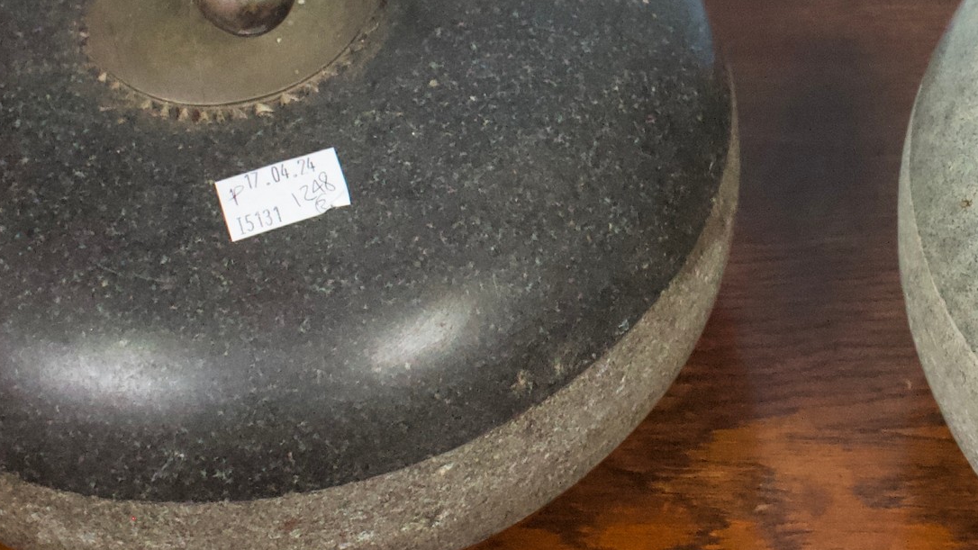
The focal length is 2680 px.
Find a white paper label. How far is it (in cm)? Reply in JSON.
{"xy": [283, 194], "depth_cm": 74.5}
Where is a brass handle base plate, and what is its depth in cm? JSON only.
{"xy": [212, 55], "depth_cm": 76.6}
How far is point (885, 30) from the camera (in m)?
1.03
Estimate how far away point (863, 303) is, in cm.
93.9
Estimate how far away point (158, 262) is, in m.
0.73
